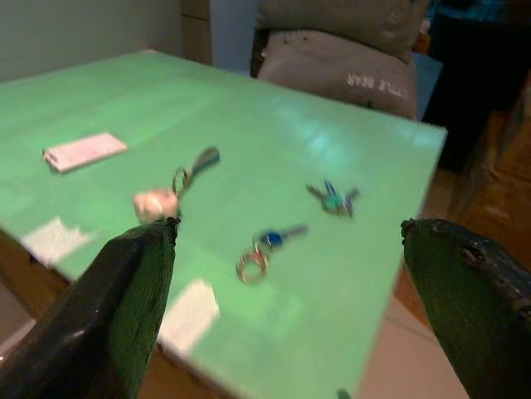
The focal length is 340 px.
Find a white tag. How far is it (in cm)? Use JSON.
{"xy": [65, 157], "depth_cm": 36.7}
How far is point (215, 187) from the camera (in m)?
0.344
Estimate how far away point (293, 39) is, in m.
0.848
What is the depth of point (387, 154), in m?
0.415
